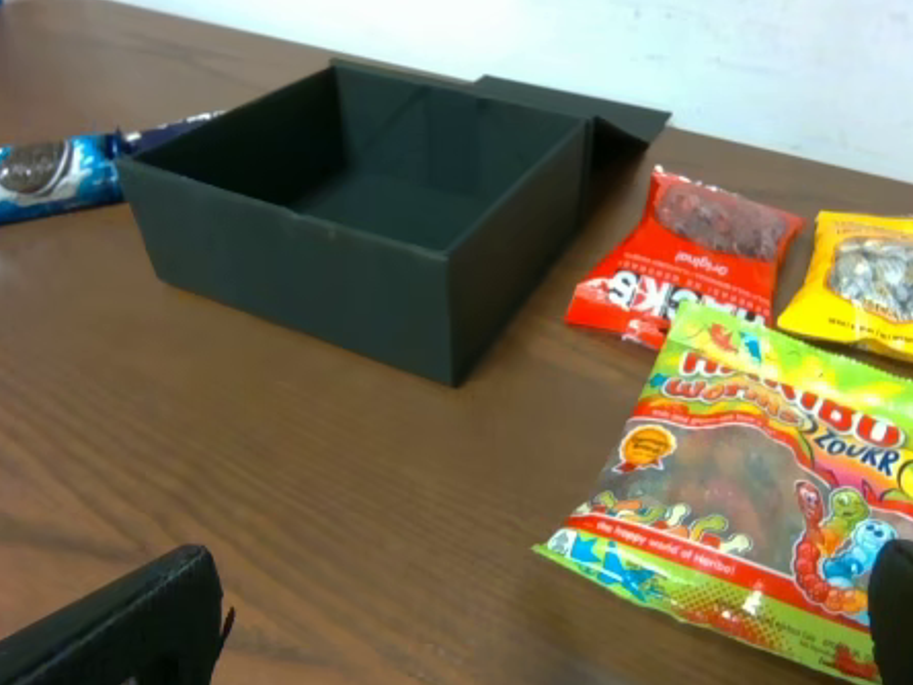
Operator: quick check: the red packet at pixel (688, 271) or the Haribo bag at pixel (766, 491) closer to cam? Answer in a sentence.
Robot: For the red packet at pixel (688, 271) versus the Haribo bag at pixel (766, 491), closer to the camera is the Haribo bag.
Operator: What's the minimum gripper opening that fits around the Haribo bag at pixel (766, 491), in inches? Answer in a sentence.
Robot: Width-wise, the Haribo bag at pixel (766, 491) comes in at 4.7 inches.
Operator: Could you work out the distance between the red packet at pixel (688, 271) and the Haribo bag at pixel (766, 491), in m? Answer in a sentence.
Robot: The actual distance between the red packet at pixel (688, 271) and the Haribo bag at pixel (766, 491) is close to 0.148 meters.
